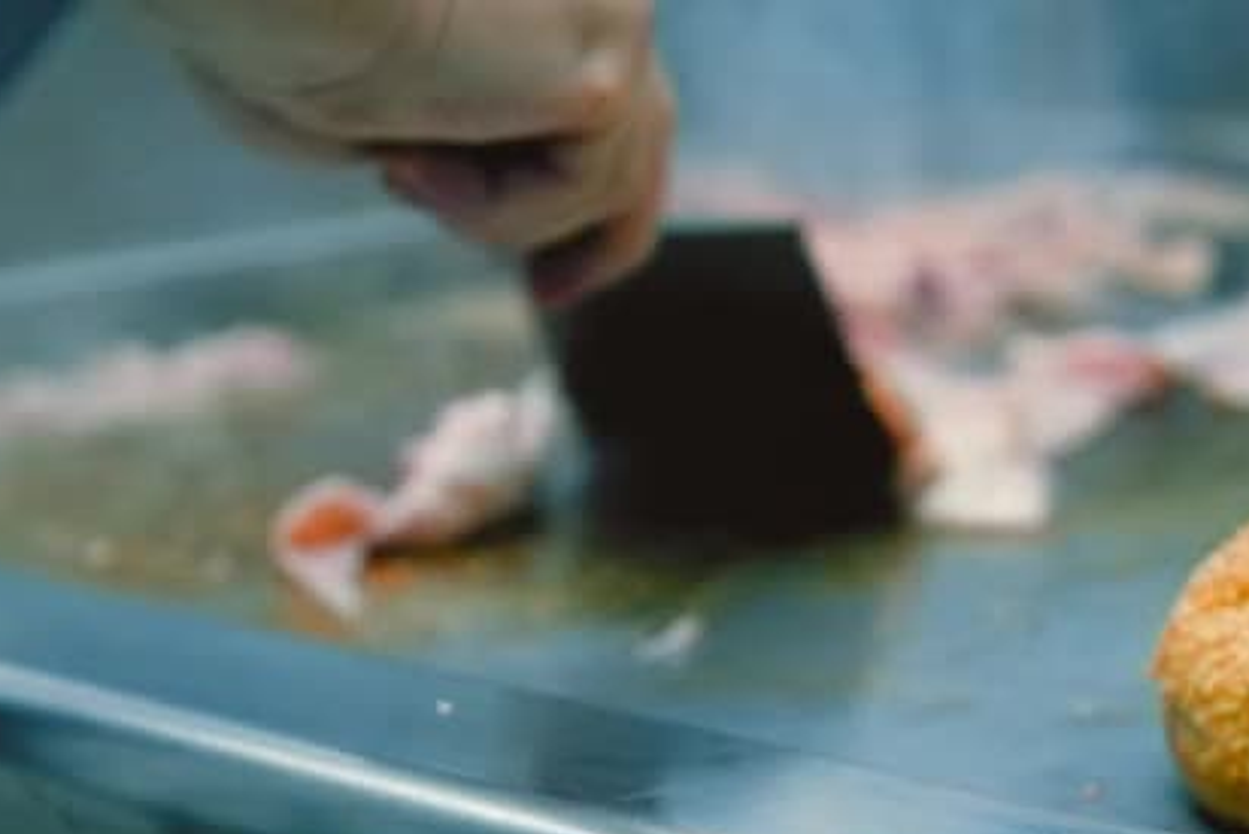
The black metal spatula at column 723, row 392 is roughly 104 millimetres across.
